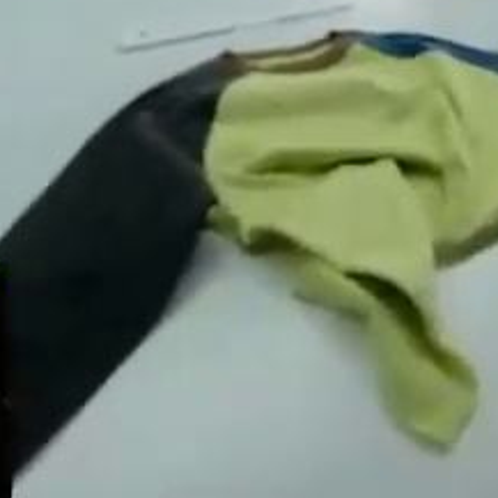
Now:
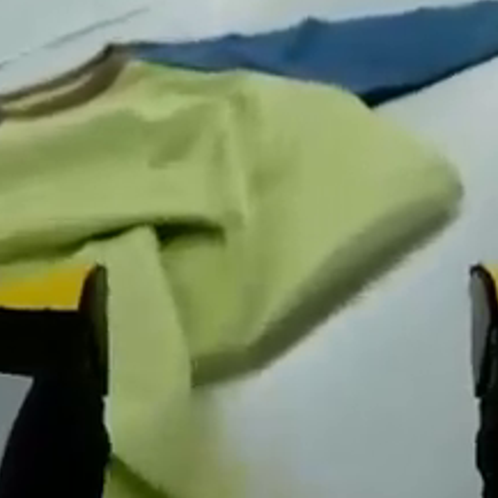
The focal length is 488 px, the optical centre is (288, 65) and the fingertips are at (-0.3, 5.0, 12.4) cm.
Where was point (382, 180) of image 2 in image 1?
out of view
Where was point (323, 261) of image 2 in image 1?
out of view
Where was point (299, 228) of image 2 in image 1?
[493, 175]
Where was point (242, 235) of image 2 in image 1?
[464, 173]
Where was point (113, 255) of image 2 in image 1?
[366, 174]
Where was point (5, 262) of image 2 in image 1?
[271, 172]
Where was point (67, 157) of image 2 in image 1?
[315, 105]
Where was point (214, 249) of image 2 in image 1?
[435, 181]
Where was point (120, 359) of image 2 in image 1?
[388, 232]
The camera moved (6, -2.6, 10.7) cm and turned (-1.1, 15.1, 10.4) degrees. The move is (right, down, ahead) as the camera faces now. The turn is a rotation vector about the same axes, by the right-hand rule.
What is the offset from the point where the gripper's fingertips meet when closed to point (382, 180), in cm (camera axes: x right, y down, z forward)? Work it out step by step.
Match in image 1: out of view, so can't triangulate
Depth by eye ≈ 23.5 cm
Right of the camera ≈ 4.7 cm
Down from the camera ≈ 5.7 cm
From the fingertips = (right, down, depth) - fingertips = (4.7, 5.7, 23.5) - (-0.3, 5.0, 12.4) = (5.0, 0.7, 11.1) cm
Between the fingers? no
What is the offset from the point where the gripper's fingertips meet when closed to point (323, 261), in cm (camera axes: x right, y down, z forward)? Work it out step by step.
Match in image 1: out of view, so can't triangulate
Depth by eye ≈ 19.2 cm
Right of the camera ≈ 1.5 cm
Down from the camera ≈ 8.2 cm
From the fingertips = (right, down, depth) - fingertips = (1.5, 8.2, 19.2) - (-0.3, 5.0, 12.4) = (1.8, 3.2, 6.8) cm
Between the fingers? no
